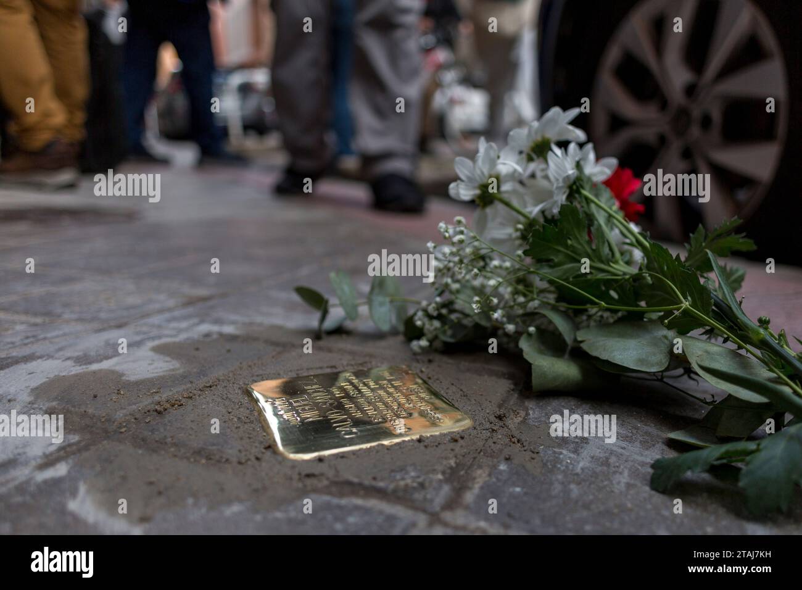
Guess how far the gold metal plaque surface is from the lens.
around 586mm
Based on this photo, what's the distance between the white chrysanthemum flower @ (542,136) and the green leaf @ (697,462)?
around 236mm
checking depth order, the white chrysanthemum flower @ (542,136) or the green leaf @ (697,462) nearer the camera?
the green leaf
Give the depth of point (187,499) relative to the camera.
around 496mm
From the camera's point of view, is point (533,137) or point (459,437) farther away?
point (533,137)
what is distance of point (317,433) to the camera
around 557mm
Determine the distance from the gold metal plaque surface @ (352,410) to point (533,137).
around 199mm
